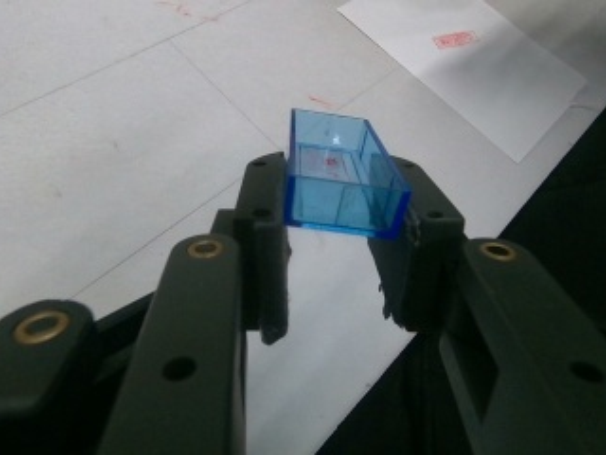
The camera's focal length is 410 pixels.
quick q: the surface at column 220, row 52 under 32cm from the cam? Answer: Yes.
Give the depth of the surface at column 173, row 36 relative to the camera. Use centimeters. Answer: 22cm.
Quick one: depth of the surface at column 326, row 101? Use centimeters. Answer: 23cm.
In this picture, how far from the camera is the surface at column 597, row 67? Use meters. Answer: 0.30m.
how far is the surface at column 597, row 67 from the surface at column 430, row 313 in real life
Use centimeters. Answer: 30cm.
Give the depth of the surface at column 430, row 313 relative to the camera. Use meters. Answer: 0.09m.
